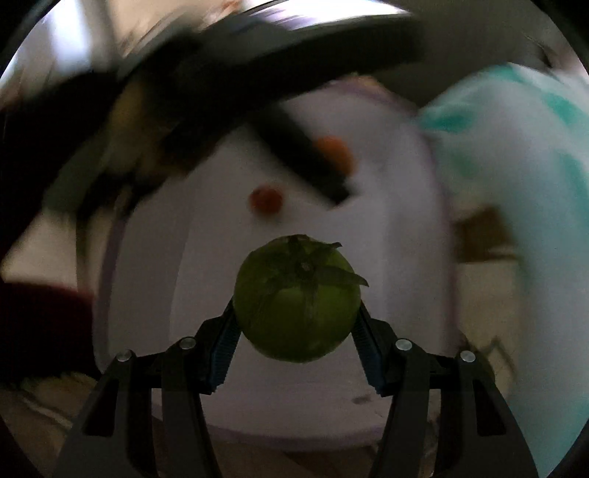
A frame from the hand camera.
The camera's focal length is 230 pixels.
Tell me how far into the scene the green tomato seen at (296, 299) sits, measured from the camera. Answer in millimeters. 81 mm
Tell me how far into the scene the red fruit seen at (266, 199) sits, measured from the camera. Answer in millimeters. 253 mm
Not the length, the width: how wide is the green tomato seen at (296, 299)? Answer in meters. 0.054 m
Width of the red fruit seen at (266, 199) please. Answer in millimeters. 40 mm
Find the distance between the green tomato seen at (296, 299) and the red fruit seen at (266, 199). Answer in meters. 0.189 m
